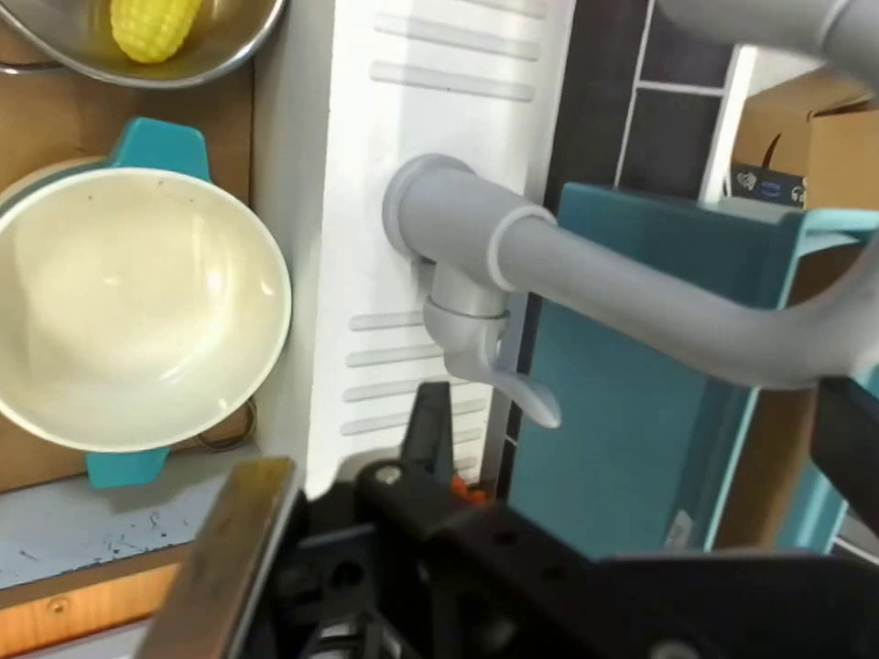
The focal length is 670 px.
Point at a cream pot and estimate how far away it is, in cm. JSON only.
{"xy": [125, 312], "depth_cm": 31.8}
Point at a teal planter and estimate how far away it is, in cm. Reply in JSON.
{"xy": [602, 459], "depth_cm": 28.9}
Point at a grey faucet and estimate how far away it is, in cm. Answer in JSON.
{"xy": [656, 285], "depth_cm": 20.3}
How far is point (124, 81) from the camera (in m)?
0.26
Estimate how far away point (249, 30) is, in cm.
28.0
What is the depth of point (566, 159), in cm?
32.8
